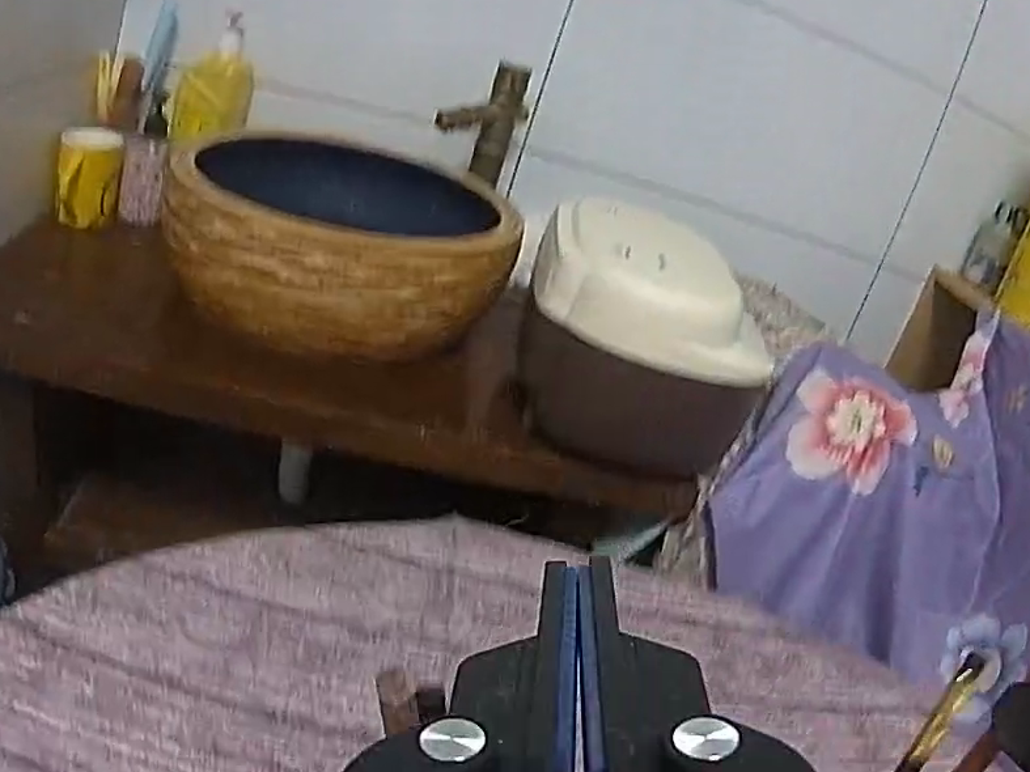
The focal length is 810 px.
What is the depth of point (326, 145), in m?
0.927
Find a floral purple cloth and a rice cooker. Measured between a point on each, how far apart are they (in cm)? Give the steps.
Floral purple cloth: at (920, 529), depth ≈ 78.6 cm
Rice cooker: at (644, 364), depth ≈ 66.1 cm
Offset across the image ≈ 35.2 cm
Depth offset = 78.6 − 66.1 = 12.5 cm
Distance = √(offset across the image² + depth offset²) = √(35.2² + 12.5²) = 37.4 cm
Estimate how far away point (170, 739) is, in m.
0.343
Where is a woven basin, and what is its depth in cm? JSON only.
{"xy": [317, 246], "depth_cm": 63.8}
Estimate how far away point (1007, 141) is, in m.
1.134
